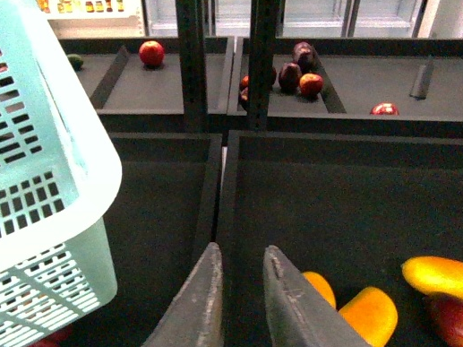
**I need the approach-axis distance from the fingertips to the basket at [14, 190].
Options: 286 mm | 138 mm**
286 mm

**Test item: indicate whether the basket is located left or right of the gripper.
Options: left | right**
left

